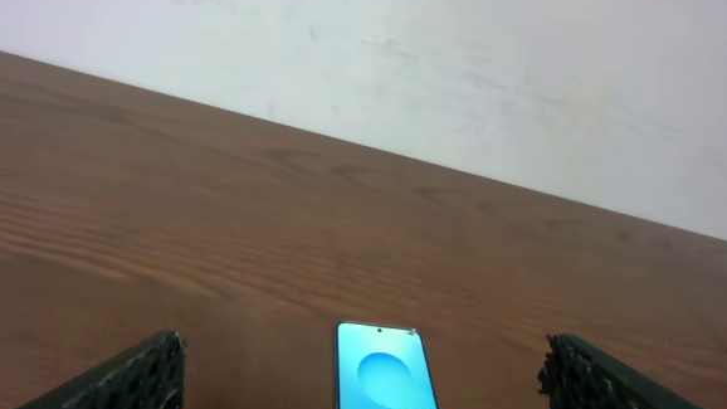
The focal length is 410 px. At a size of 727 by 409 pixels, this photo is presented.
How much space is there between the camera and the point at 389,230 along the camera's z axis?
44.5cm

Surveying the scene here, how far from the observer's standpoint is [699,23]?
0.56 metres

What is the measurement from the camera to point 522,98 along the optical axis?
1.954ft

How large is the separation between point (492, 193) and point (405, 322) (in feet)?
1.12

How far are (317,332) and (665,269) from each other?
539 millimetres

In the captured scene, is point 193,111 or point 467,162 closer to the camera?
point 193,111

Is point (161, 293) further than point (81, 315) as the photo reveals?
Yes

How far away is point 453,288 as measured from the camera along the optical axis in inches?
15.45

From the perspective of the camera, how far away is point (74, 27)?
52.1cm

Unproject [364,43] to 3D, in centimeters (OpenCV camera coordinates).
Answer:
(0.1, -21.4, 54.6)

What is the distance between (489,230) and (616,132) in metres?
0.30

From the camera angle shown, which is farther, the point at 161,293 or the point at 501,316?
the point at 501,316

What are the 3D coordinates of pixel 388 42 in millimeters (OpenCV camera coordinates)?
(33, -216, 548)

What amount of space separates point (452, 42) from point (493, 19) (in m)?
0.06

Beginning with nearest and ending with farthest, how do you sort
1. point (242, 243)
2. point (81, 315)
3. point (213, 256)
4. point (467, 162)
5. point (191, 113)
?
point (81, 315), point (213, 256), point (242, 243), point (191, 113), point (467, 162)

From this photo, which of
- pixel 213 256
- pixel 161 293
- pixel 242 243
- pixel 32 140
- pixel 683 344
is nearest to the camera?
pixel 161 293

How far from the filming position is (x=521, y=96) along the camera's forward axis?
594mm

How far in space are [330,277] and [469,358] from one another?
133mm

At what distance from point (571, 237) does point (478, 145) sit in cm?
18.9

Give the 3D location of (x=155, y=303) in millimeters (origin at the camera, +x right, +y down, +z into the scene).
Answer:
(-144, 69, 280)

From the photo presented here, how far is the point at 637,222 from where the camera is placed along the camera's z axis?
700 millimetres

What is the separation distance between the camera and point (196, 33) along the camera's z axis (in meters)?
0.53

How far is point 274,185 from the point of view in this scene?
0.45 meters
